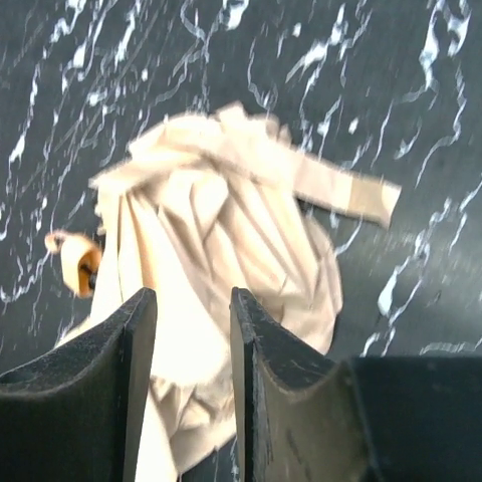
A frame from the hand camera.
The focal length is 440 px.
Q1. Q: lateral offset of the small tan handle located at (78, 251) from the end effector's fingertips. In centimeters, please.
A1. For the small tan handle located at (78, 251): 9.8 centimeters to the left.

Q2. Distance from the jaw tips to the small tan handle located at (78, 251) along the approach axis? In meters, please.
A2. Looks like 0.139 meters.

